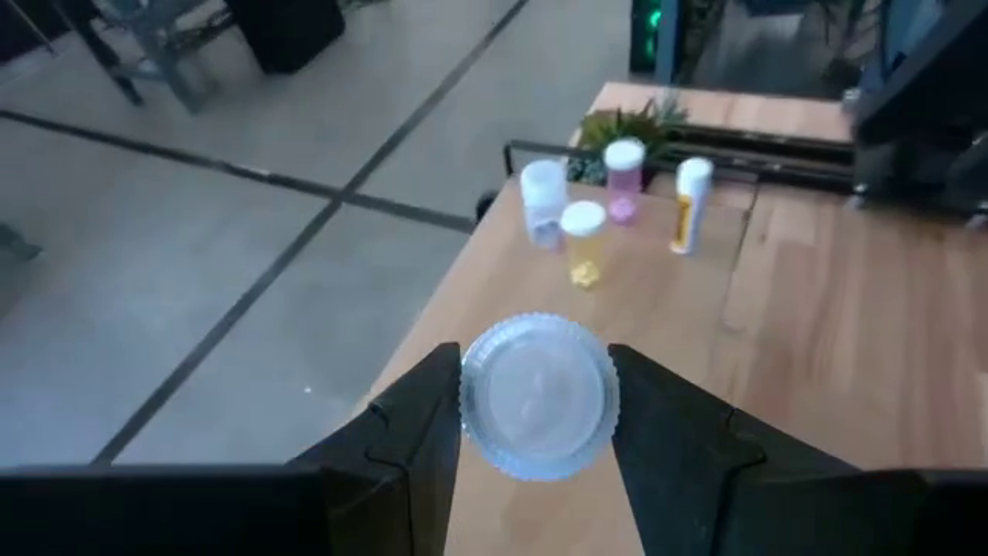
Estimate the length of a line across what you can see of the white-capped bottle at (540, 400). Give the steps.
Physical size ≈ 3.2 cm
Edges: (540, 312), (540, 481)
Apparent size = 481 - 312 = 169 px
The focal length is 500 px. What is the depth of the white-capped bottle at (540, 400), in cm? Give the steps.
Depth = focal length × physical size / apparent size = 500 × 3.2 / 169 = 9.5 cm
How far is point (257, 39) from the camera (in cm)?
294.2
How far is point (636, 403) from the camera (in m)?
0.086
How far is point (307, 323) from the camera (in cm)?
169.1
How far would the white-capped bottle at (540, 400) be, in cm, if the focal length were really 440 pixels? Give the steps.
Depth = focal length × physical size / apparent size = 440 × 3.2 / 169 = 8.3 cm
